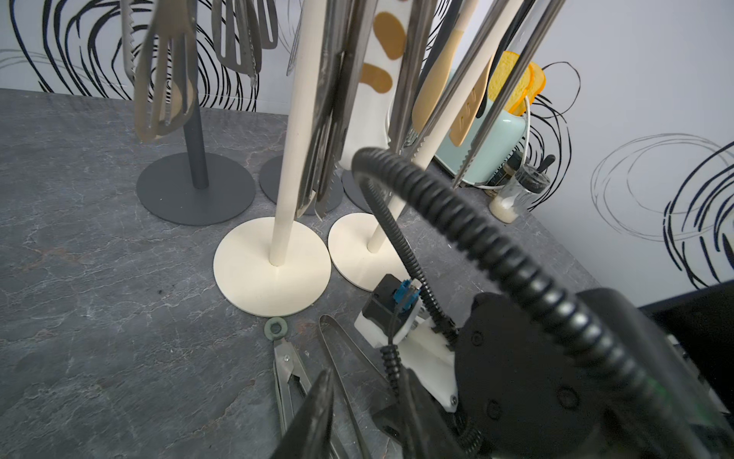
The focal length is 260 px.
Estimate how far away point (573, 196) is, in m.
0.626
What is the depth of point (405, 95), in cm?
16.2
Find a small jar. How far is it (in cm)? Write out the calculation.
Location: (528, 182)
Edges: (507, 184), (528, 203)
Size in pixels = √((528 − 507)² + (203 − 184)²) = 28 px
True size ≈ 5.7 cm
Distance = focal length × true size / size in pixels = 260 × 5.7 / 28 = 52.9 cm
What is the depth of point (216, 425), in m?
0.215
